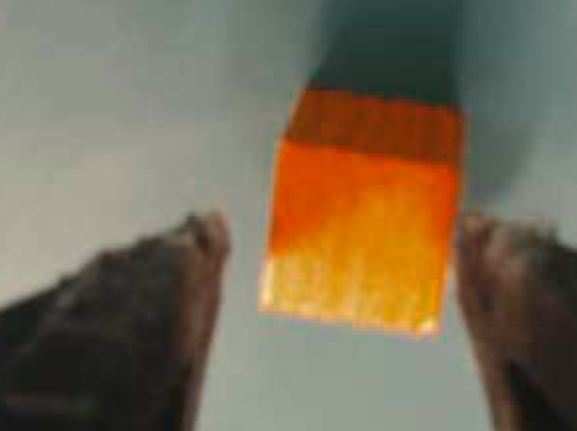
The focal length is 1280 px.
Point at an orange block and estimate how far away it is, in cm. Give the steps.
Location: (365, 193)
Edges: (275, 198), (454, 224)
Apparent span = √((454 − 275)² + (224 − 198)²) = 181 px
Actual span ≈ 2.1 cm
Depth = focal length × actual span ÷ apparent span = 1280 × 2.1 ÷ 181 = 14.9 cm
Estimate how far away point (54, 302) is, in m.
0.120
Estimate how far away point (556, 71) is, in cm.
16.1
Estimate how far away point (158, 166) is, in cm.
17.5
